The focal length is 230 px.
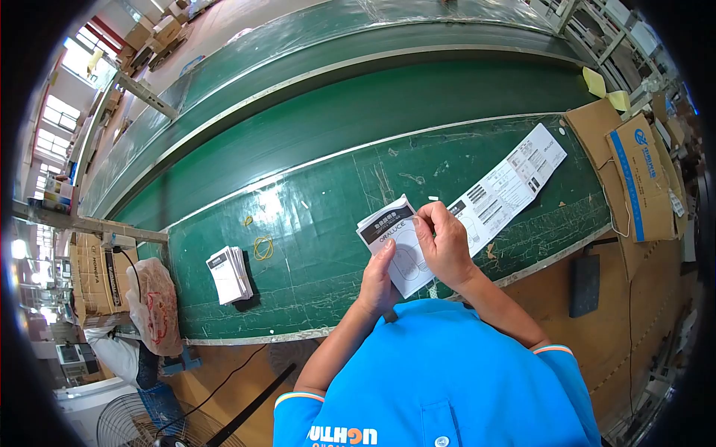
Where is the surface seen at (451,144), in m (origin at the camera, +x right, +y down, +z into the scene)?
(0.221, -0.213, 0.518)

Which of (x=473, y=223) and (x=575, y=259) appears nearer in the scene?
(x=473, y=223)

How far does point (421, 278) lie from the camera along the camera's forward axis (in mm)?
314

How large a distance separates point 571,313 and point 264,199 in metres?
1.702

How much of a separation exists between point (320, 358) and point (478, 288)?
10.01 inches

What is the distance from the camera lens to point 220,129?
60.0 cm

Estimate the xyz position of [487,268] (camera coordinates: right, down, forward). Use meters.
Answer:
(0.286, 0.093, 0.471)

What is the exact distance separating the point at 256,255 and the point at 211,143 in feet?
1.446

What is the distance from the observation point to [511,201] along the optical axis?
475mm

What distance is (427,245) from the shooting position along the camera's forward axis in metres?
0.285

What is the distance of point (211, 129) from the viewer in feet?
1.906

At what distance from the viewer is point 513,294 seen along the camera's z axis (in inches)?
48.23

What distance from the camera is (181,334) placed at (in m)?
0.550

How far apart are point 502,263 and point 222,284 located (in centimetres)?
69.3

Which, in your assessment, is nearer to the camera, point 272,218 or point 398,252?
point 398,252

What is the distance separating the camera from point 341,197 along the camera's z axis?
53.3cm

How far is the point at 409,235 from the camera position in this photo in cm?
30.6

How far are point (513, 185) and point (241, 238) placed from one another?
2.346ft

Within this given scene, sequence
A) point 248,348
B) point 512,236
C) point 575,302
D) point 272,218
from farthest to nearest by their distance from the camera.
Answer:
point 248,348 > point 575,302 > point 272,218 > point 512,236

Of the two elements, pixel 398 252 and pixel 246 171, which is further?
pixel 246 171

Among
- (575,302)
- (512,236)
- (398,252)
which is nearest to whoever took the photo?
(398,252)

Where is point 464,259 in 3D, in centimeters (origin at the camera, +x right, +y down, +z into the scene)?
(13.1, 4.1, 27.5)

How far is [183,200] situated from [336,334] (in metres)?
0.701
